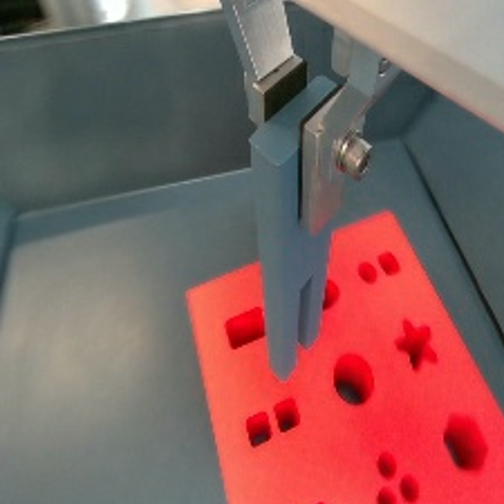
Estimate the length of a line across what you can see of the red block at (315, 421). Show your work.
Real size ~ 22.8 cm
Edge pixels: (220, 459), (472, 359)
Size in pixels = sqrt((472 - 220)**2 + (459 - 359)**2) = 271 px
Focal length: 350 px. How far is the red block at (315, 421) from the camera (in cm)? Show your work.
Distance = focal length * real size / size in pixels = 350 * 22.8 / 271 = 29.4 cm
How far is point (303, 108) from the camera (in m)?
0.125
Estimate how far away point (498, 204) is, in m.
0.391
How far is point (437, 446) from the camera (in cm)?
27.9
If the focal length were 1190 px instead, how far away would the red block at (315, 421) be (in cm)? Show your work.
Distance = focal length * real size / size in pixels = 1190 * 22.8 / 271 = 100.1 cm
